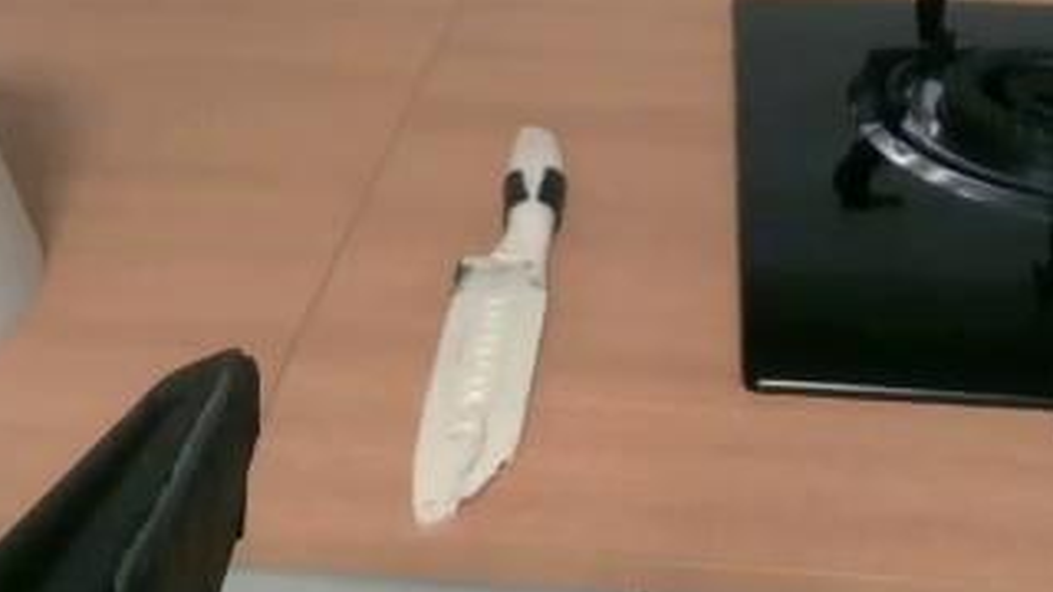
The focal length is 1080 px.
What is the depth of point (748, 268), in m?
0.50
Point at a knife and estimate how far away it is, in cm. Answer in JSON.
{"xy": [482, 376], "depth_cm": 42.8}
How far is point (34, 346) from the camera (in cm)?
45.7
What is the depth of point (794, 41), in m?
0.70
